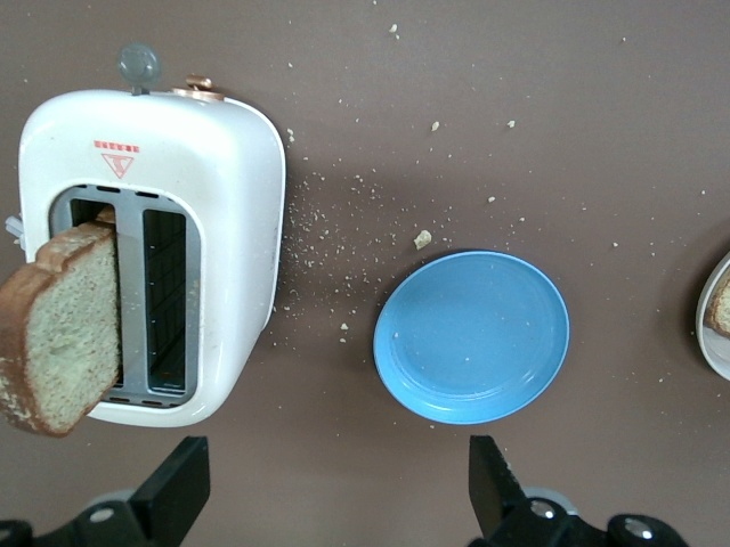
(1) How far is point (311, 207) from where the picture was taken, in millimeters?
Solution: 417 millimeters
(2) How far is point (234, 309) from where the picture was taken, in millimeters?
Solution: 287 millimeters
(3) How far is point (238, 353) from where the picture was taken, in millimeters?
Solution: 314 millimeters
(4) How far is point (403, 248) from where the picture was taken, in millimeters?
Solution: 433 millimeters
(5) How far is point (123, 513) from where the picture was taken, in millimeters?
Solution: 104 millimeters
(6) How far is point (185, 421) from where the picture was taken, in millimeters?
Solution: 307 millimeters
